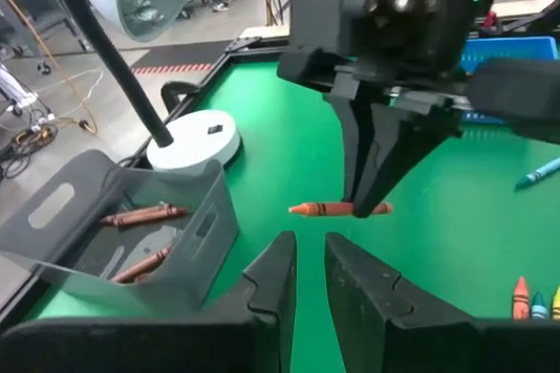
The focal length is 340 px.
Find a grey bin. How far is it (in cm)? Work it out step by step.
Location: (54, 238)
Edges: (5, 222), (232, 243)
Size in pixels = √((232 - 5)² + (243 - 222)²) = 228 px
Actual size ≈ 21.5 cm
Distance = focal length · actual size / size in pixels = 340 · 21.5 / 228 = 32.1 cm
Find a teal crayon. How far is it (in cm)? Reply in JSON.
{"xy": [557, 163], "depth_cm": 32.0}
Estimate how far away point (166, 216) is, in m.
0.384
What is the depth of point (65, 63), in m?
3.663
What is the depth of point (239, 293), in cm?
6.6
